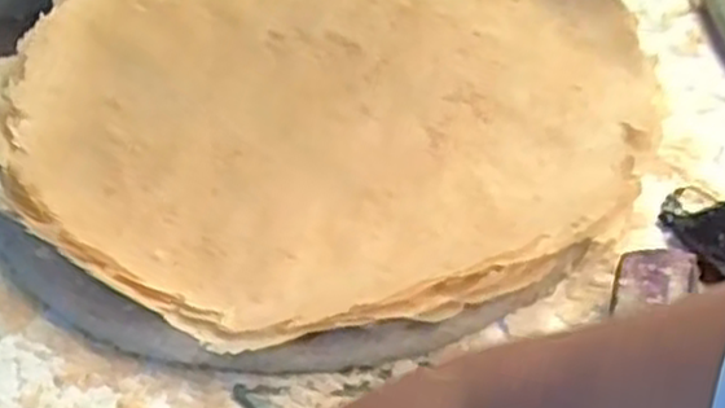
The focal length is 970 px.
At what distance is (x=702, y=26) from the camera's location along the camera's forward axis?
1057 mm

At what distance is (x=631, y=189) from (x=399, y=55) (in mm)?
282

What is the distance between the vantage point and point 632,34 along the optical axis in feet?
3.257

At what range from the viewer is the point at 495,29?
1017mm

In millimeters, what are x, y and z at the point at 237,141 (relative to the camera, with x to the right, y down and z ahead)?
(-118, -58, 909)

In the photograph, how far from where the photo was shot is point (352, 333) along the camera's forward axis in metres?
0.754

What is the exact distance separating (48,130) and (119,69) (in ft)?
0.373

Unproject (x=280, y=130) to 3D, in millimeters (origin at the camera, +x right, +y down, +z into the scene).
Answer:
(-79, -70, 918)

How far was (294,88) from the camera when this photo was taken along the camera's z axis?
96.9 centimetres

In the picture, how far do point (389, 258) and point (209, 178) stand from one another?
0.612ft

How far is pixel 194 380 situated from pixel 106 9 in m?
0.488

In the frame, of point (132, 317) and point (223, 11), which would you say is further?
point (223, 11)

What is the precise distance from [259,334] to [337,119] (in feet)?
0.878

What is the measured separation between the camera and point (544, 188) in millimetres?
854

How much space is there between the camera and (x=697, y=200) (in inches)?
35.43

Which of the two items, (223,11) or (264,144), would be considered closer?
(264,144)

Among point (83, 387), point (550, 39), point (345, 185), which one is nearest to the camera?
point (83, 387)

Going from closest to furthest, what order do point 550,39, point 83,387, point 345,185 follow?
point 83,387
point 345,185
point 550,39

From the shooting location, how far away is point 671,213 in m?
0.881

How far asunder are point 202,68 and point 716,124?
510 millimetres

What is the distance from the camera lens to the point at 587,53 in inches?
38.23

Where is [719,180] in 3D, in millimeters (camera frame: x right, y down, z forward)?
(322, -20, 908)

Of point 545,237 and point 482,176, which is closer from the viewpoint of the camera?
point 545,237
